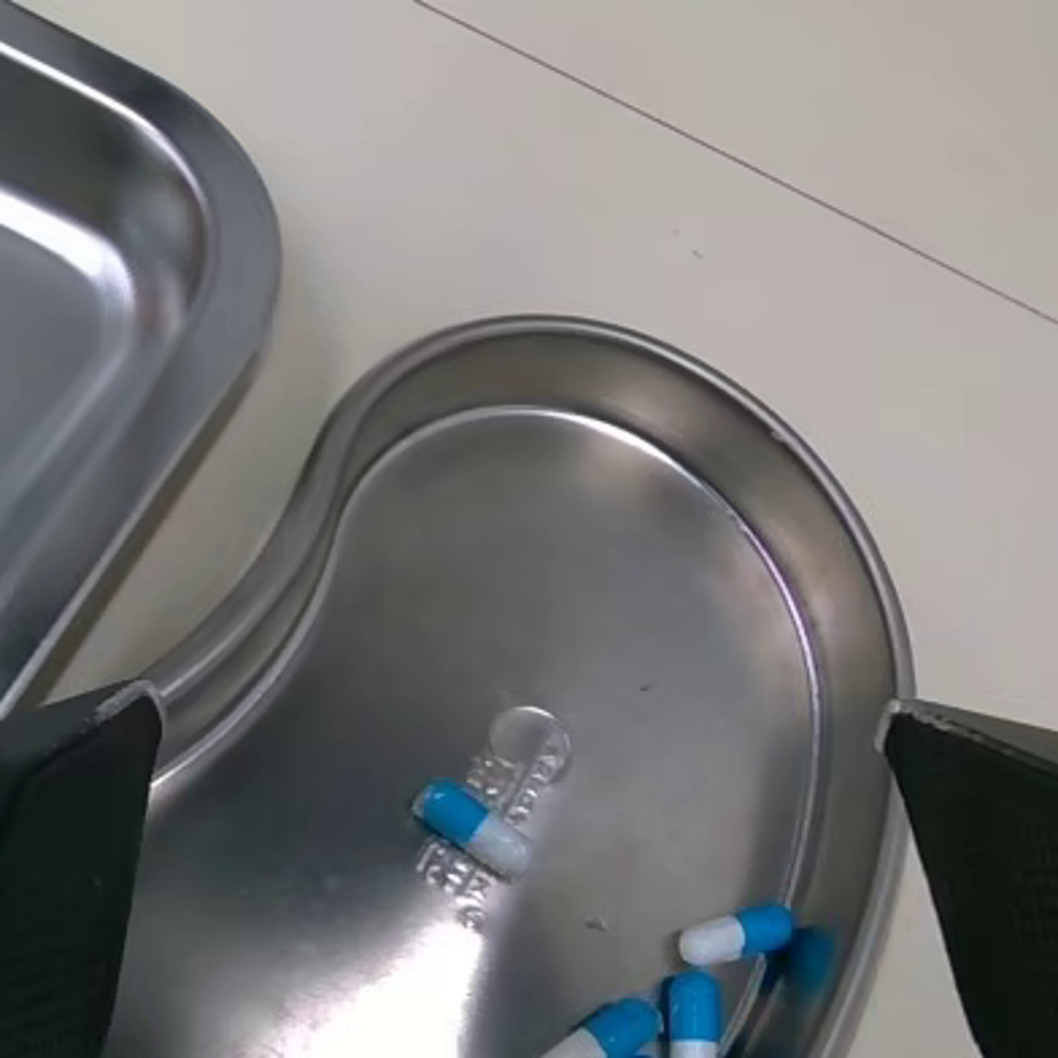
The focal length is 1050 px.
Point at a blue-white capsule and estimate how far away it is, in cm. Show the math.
Location: (449, 808)
Endpoints: (424, 791), (526, 867)
Size in the image = √((526 − 424)² + (867 − 791)²) = 127 px
Actual size ≈ 2.1 cm
Depth = focal length × actual size / size in the image = 1050 × 2.1 / 127 = 17.4 cm
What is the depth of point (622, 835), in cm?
17.9
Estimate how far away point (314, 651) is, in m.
0.18
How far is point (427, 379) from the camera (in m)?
0.19
